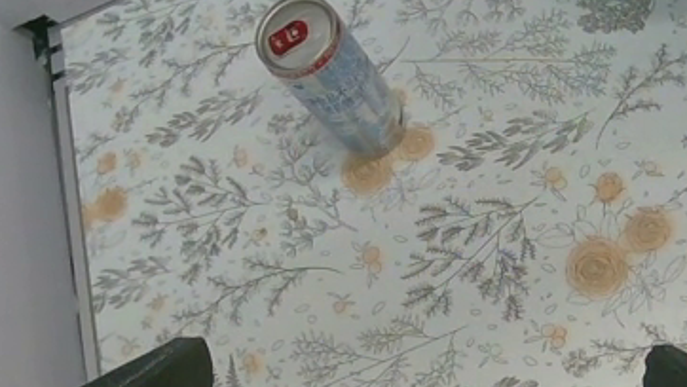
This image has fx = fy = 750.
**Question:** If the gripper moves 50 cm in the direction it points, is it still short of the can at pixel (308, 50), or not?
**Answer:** no

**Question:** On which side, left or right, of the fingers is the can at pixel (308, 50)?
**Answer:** left

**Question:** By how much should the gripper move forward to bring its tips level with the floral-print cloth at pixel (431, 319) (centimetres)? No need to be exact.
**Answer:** about 22 cm

